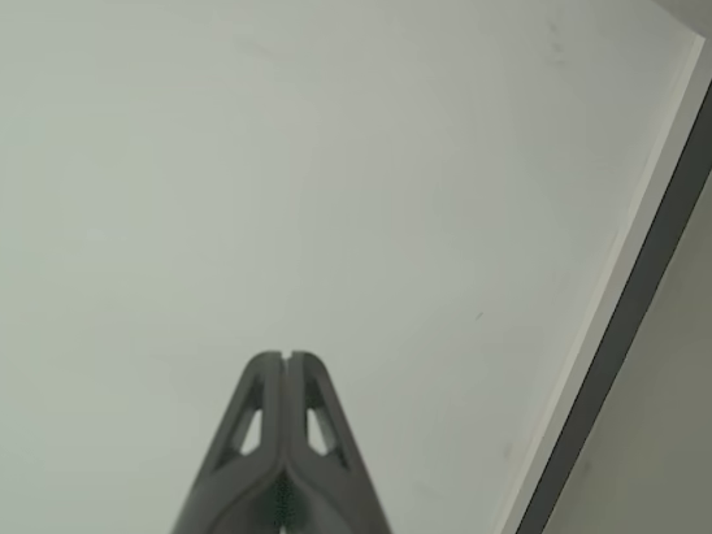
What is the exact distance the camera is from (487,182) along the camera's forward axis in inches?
26.44

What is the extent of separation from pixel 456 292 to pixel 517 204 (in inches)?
4.48

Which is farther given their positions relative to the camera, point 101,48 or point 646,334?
point 646,334

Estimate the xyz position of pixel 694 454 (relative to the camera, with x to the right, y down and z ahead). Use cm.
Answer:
(35.1, 19.6, 67.2)

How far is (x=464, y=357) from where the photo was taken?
75.9 cm

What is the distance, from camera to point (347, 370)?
29.08 inches

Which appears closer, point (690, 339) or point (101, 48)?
point (101, 48)

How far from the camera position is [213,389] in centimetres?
72.4

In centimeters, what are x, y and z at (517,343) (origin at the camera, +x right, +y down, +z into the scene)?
(18.9, 9.2, 76.3)

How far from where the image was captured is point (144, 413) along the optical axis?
2.378 feet

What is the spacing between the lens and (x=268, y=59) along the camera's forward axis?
58.6 centimetres

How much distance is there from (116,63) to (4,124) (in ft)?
0.397

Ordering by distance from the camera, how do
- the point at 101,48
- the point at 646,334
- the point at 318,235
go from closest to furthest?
1. the point at 101,48
2. the point at 318,235
3. the point at 646,334

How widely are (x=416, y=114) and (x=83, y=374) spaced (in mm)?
459

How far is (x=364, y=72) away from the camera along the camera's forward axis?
0.606 m

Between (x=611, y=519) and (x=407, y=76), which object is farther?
(x=611, y=519)

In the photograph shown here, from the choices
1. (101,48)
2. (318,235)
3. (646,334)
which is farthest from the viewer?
(646,334)

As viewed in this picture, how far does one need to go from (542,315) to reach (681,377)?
0.520 ft

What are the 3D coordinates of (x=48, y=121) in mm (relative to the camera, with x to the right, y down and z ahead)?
(-285, -135, 575)

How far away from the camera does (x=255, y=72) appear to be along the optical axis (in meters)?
0.589

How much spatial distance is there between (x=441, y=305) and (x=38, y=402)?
1.577 ft

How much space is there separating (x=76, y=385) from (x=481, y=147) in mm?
514

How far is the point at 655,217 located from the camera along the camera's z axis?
2.319ft
